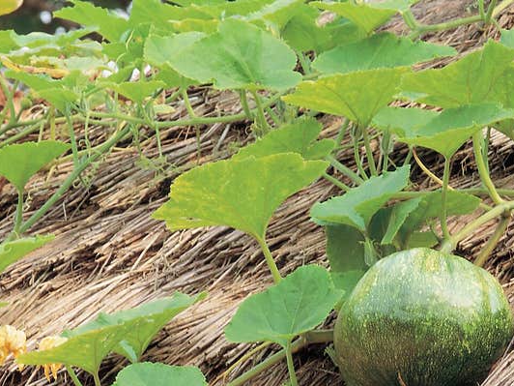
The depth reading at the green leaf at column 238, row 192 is 7 feet.
